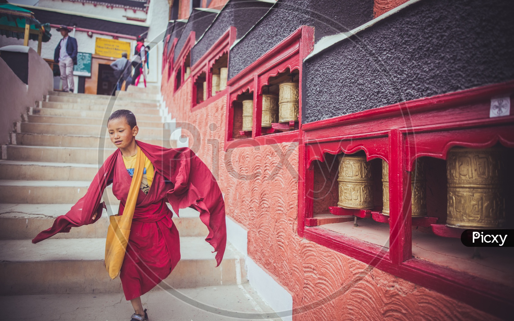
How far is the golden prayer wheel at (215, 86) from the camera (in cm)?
483.2
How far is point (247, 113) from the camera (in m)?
3.521
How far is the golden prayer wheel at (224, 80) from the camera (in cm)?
449.2
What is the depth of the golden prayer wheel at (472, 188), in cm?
130.3
